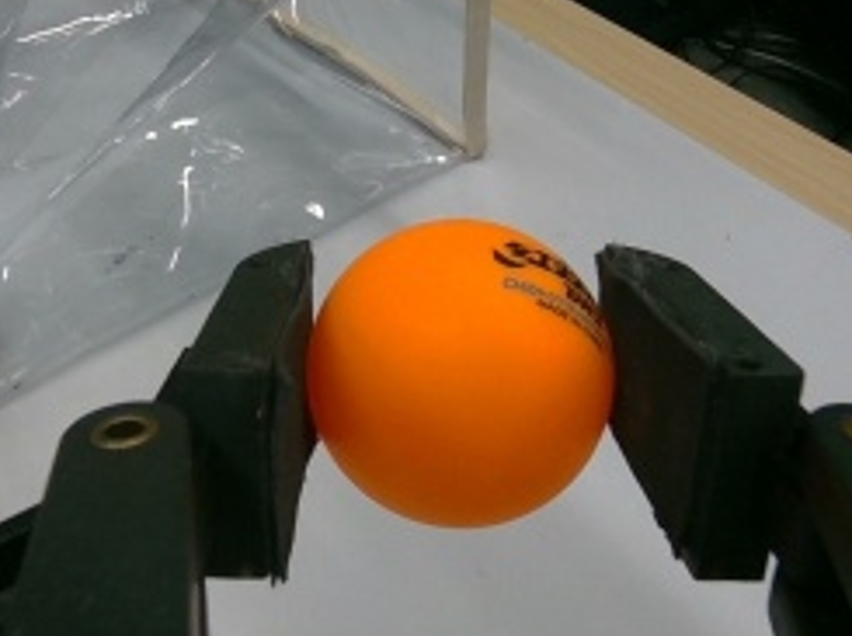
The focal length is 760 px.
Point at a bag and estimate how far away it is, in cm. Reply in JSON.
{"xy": [74, 64], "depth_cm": 37.5}
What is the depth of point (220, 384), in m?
0.071
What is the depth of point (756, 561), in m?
0.075
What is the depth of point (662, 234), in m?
0.321
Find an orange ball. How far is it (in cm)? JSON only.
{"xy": [460, 342], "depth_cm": 8.3}
